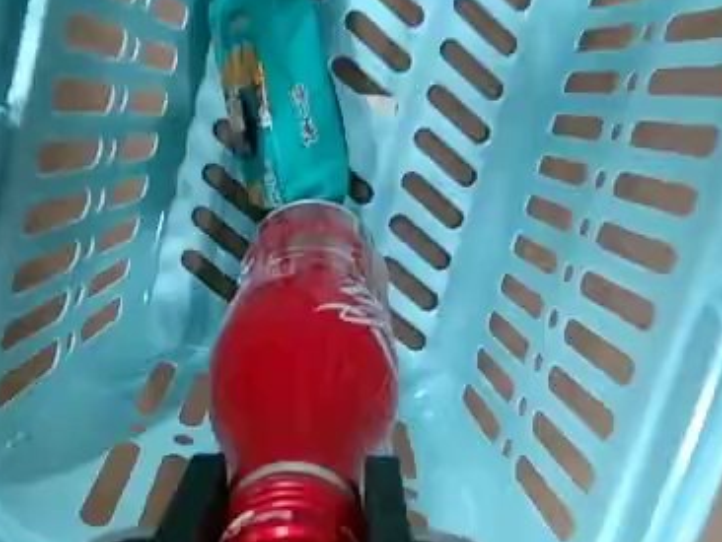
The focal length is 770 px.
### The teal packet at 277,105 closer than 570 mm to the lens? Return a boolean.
True

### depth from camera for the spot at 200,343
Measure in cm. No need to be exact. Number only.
38

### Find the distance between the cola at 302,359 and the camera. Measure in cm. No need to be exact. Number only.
18

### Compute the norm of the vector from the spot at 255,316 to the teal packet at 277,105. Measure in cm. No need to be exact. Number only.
15

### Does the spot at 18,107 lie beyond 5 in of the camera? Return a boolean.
True

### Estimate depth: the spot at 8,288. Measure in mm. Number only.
227

